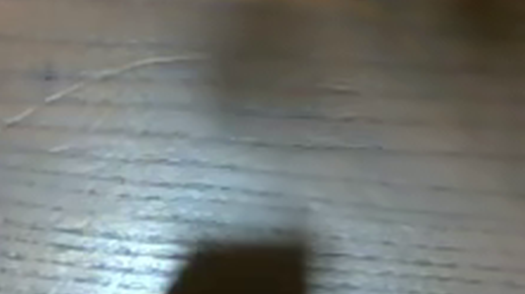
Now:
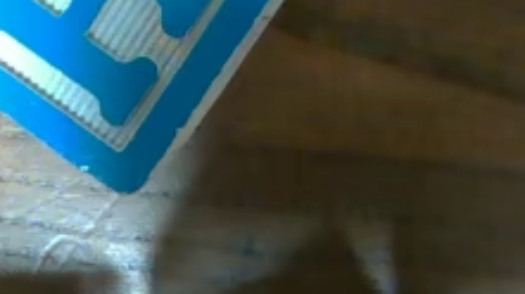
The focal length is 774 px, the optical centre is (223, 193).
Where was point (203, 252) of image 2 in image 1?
[16, 79]
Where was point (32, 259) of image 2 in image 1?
out of view
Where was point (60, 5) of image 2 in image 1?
out of view
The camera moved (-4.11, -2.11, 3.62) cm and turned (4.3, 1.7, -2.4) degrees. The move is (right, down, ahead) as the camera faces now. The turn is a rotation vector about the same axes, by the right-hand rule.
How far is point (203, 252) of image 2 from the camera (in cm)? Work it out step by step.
In image 1: (16, 79)
Lens distortion: small
Without the rotation = (16, 79) rotated by (-4.3, -1.7, 2.4) degrees = (-3, 128)
Disparity in x = -3 - 203 = -206 px
Pixels from centre = -3 - 223 = -226 px
Depth = (focal length * move right - pixels from centre * move ahead) / disparity = (774 * (-4.11) - (-226) * 3.62) / (-206) = (-3181.14 - (-818.12)) / (-206) = -2363.02 / (-206) = 11.5 cm
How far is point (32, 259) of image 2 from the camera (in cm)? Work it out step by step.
In image 1: out of view, so can't triangulate
Depth by eye: about 11.7 cm
